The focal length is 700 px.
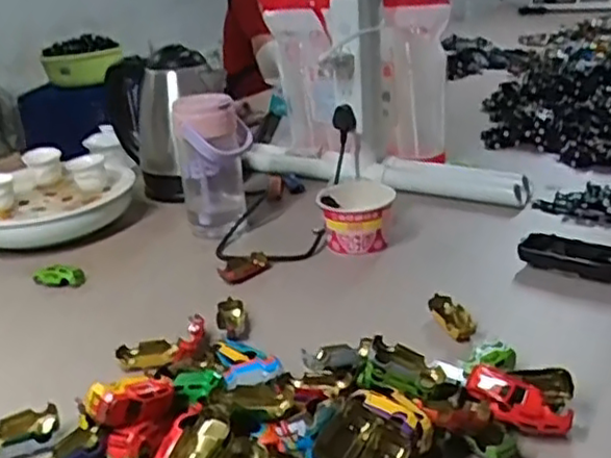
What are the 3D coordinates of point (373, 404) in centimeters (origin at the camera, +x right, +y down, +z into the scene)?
(5.0, 12.9, 51.5)

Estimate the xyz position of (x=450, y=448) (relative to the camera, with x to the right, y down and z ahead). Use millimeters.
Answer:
(109, 165, 527)

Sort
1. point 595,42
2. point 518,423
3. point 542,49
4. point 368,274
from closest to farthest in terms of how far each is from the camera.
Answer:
point 518,423 → point 368,274 → point 595,42 → point 542,49

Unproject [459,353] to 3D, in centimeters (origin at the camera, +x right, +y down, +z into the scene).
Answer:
(14.8, 11.9, 66.9)

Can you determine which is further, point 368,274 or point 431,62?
point 431,62

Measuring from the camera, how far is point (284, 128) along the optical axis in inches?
49.75

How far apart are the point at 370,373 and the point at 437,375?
5.7 cm

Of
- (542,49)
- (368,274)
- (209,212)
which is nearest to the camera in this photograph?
(368,274)

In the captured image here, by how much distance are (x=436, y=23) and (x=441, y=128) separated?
18.3 cm

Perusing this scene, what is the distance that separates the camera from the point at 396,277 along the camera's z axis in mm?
825

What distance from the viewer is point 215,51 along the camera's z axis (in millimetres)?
2718

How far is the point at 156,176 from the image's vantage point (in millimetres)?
1070

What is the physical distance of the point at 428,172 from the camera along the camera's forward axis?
0.958 meters

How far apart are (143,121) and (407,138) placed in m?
0.414

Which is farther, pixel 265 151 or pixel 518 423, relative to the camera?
pixel 265 151

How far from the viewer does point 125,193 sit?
1.020 m

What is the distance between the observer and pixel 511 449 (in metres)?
0.493

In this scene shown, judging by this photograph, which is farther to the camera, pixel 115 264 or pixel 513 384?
pixel 115 264

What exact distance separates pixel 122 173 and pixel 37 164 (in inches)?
5.24

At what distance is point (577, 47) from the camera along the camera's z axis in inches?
43.75

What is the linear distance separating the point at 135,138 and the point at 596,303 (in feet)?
2.465

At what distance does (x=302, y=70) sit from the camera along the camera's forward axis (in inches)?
44.30

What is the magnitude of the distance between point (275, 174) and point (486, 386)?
25.68 inches
